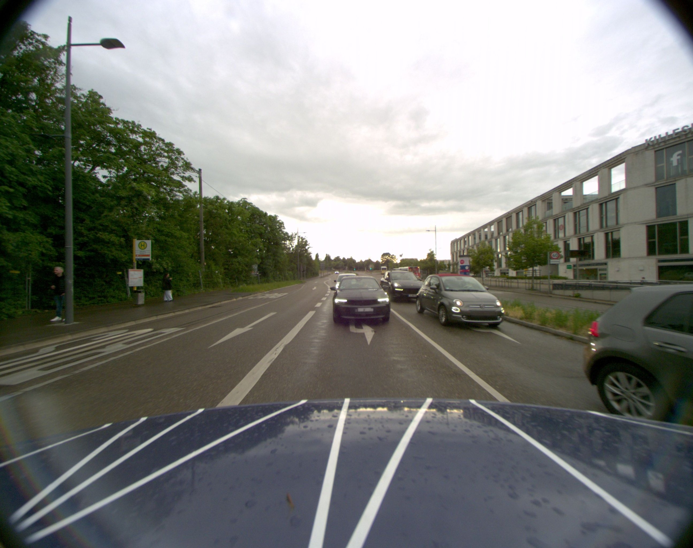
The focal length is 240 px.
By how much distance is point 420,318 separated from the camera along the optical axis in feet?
28.7

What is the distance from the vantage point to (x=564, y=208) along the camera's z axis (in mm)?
41330

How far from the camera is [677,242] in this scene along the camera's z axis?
2498 cm

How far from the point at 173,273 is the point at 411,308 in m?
17.6

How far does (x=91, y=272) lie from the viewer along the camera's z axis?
12451 millimetres

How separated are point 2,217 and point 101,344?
705 centimetres

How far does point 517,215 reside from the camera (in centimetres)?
5130

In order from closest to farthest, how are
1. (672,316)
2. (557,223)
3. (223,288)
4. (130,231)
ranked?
1. (672,316)
2. (130,231)
3. (223,288)
4. (557,223)

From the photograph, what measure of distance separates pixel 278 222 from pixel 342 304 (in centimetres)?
3837

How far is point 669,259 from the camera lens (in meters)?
25.2

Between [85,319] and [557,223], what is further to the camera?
[557,223]

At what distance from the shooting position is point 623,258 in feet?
93.5

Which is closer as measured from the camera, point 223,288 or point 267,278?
point 223,288

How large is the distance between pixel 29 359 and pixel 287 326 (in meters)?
5.80

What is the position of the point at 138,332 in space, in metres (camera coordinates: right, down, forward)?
(-6.88, 1.82, 8.01)

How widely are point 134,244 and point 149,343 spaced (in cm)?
1066

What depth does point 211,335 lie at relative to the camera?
280 inches

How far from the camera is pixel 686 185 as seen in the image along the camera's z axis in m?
24.2

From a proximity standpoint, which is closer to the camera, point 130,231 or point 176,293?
point 130,231

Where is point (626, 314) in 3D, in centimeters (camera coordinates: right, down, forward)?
(292, 40, 256)

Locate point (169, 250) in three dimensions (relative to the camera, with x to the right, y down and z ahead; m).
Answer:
(-12.64, -1.86, 17.28)

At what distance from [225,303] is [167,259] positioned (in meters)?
5.45

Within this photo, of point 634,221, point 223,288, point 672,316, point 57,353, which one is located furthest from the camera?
point 634,221
